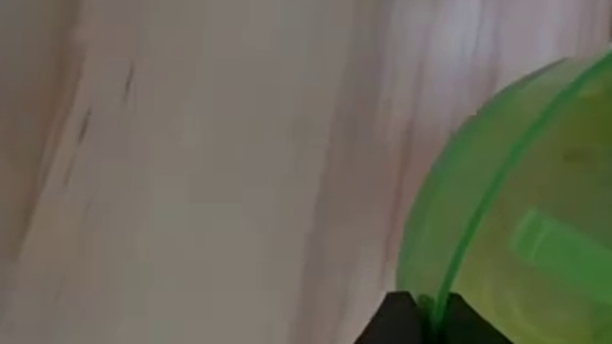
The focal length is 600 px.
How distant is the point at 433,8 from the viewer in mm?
322

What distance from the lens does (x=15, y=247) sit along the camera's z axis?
0.625 ft

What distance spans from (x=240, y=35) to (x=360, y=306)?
13.2cm

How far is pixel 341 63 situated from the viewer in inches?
10.97

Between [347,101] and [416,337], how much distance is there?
0.205 m

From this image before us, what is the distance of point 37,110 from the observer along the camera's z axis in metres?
0.197

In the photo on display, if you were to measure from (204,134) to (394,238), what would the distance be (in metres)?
0.113

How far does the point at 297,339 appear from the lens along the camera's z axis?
0.254 m

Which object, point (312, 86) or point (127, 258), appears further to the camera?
point (312, 86)

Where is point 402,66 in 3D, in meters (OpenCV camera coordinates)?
(0.049, -0.053, 0.304)

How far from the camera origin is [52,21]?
20.2 centimetres

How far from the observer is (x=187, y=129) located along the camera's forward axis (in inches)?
9.00

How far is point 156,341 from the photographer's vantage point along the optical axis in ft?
0.709

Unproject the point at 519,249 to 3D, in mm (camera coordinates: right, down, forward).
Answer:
(49, 18, 132)

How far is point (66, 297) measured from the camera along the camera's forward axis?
0.199 m

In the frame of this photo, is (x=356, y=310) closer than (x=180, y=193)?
No

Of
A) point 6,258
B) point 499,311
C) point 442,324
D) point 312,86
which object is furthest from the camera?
point 312,86

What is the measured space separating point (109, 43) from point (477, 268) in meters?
0.149

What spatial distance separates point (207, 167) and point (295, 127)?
0.151 feet

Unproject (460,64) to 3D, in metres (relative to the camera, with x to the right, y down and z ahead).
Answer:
(0.088, -0.060, 0.335)

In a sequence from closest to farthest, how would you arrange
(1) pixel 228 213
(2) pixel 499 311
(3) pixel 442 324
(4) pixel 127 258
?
1. (3) pixel 442 324
2. (2) pixel 499 311
3. (4) pixel 127 258
4. (1) pixel 228 213

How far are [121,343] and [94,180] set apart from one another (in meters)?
0.057

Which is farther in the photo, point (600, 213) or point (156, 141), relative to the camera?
point (156, 141)
